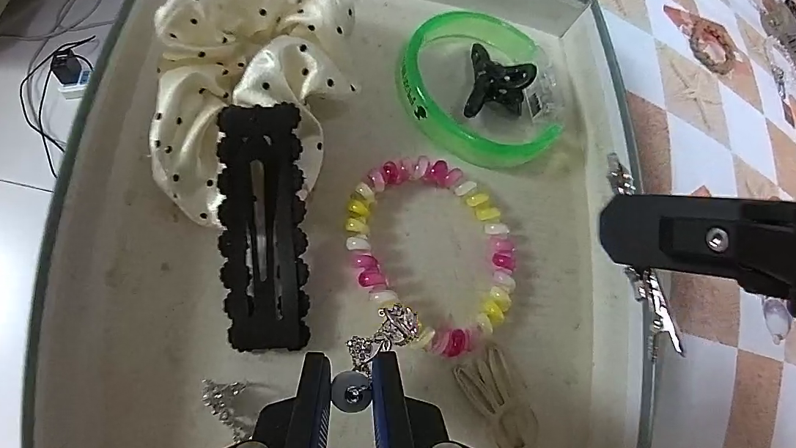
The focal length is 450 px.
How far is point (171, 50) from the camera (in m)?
0.13
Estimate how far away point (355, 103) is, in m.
0.18
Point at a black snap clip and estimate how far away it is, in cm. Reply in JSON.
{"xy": [264, 233], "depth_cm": 14.6}
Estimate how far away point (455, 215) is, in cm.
17.1
